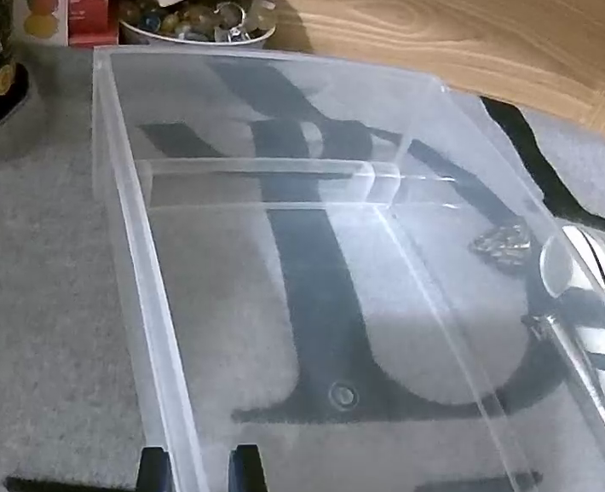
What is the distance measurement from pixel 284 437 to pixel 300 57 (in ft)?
0.507

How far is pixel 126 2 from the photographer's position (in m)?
0.293

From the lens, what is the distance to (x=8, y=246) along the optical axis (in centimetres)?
19.6

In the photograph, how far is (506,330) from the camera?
214 mm

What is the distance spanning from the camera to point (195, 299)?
0.682ft

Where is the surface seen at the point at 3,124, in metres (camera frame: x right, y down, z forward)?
(-0.139, -0.063, 0.218)

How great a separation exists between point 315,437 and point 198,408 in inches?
1.72

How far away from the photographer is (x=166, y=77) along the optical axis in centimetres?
20.0

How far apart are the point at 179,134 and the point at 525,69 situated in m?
0.426

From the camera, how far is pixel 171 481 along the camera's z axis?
9.3 cm

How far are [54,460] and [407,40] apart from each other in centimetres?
43.9

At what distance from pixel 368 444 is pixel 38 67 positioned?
0.253 metres

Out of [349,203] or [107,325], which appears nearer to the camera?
[107,325]

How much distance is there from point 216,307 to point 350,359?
2.29 inches

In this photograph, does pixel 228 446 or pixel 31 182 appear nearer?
pixel 228 446

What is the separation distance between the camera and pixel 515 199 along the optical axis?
0.678 ft

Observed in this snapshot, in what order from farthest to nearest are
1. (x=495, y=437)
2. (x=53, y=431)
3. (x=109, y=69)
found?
1. (x=495, y=437)
2. (x=109, y=69)
3. (x=53, y=431)

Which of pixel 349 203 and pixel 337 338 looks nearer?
pixel 337 338

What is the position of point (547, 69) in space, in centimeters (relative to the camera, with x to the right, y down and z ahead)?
(27.0, -19.7, 50.3)

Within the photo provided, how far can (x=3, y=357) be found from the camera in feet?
0.536

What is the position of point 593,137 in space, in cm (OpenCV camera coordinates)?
(29.8, -11.8, 46.7)

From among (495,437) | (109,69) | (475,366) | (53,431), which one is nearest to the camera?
(53,431)

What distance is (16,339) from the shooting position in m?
0.170
